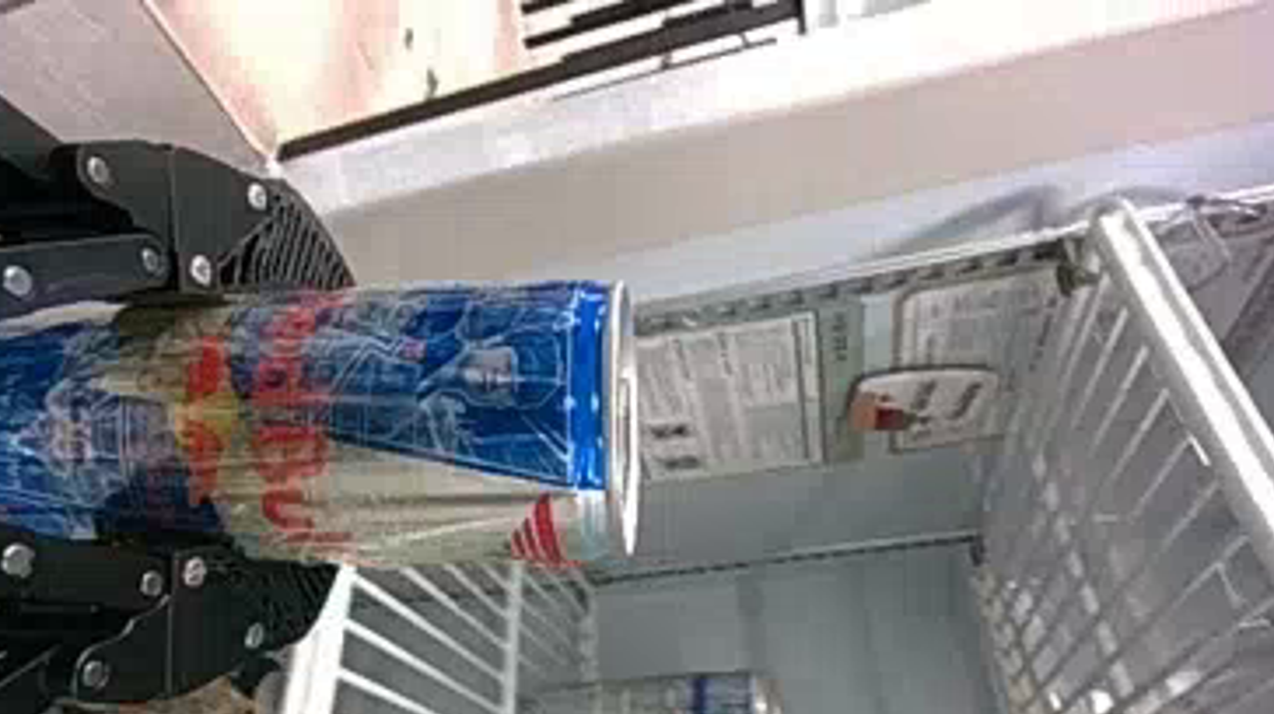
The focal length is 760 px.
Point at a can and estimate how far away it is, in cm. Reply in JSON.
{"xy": [376, 428], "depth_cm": 13.3}
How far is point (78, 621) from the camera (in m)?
0.117
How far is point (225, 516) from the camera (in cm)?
13.9
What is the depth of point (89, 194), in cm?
11.8
